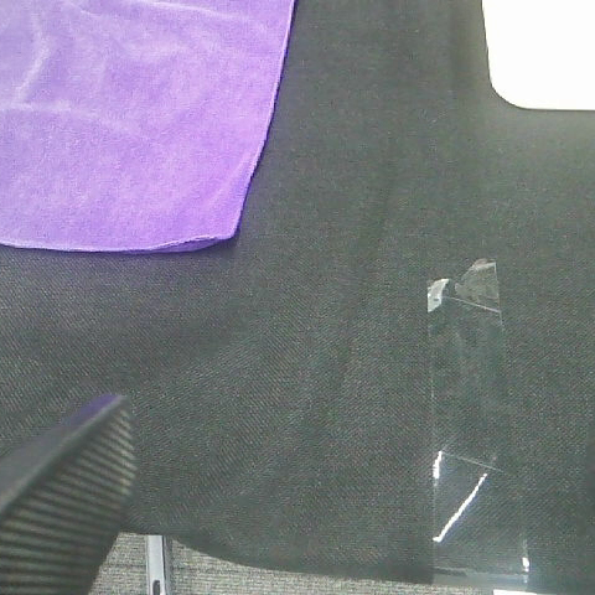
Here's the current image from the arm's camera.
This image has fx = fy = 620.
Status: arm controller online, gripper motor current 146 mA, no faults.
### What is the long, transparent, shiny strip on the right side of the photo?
It looks like a strip of clear tape.

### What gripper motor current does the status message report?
146 mA

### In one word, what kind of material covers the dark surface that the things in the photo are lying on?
Fabric

### How far left or right should I steer the arm to line up with the tape strip at (471, 409)? [inches] Leave out the unit. Count left as positive.
-2.6

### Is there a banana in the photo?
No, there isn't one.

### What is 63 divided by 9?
It is 7.

### Determine the axial distance between the fingertips and the tape strip at (471, 409). [inches] Leave out the unit.
7.4

